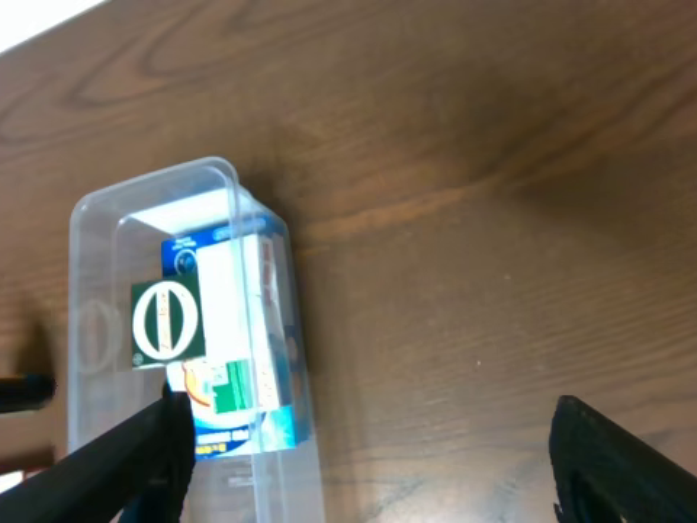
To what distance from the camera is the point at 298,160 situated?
0.403 metres

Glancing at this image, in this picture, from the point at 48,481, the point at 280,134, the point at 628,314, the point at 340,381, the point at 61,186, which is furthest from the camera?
the point at 61,186

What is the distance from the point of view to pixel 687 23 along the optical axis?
0.320 m

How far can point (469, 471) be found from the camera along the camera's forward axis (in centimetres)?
31.3

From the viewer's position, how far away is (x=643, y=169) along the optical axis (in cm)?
31.2

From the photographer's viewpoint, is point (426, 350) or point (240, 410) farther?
point (426, 350)

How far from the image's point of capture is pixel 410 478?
0.325 metres

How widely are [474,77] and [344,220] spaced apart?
0.152 m

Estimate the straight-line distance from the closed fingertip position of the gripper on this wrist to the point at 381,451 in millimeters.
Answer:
261

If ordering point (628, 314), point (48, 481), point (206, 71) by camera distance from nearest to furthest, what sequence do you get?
1. point (48, 481)
2. point (628, 314)
3. point (206, 71)

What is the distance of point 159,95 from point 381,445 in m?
0.384

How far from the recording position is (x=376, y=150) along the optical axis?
0.381 meters

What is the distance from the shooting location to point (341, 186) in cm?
38.4

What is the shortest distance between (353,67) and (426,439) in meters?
0.305

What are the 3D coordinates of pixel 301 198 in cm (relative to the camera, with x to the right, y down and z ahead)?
(-3.9, -5.3, 39.5)

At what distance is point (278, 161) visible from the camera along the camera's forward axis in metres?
0.409

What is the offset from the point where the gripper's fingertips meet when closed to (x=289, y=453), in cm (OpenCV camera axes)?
(-4.4, 9.5, 22.4)

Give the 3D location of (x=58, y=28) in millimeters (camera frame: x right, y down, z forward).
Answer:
(-322, -260, 535)

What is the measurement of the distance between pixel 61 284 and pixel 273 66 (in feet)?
0.945

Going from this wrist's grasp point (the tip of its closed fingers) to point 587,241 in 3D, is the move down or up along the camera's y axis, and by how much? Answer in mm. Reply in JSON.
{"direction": "up", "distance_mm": 48}

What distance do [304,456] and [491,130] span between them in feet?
0.907

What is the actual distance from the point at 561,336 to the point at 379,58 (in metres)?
0.265

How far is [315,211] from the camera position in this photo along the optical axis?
388mm

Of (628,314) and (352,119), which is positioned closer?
(628,314)

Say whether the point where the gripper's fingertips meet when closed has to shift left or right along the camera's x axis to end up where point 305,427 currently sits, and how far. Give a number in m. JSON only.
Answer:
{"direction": "left", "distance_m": 0.035}

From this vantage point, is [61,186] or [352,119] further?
[61,186]

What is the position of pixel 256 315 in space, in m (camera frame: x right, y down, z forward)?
(-0.061, 0.037, 0.321)
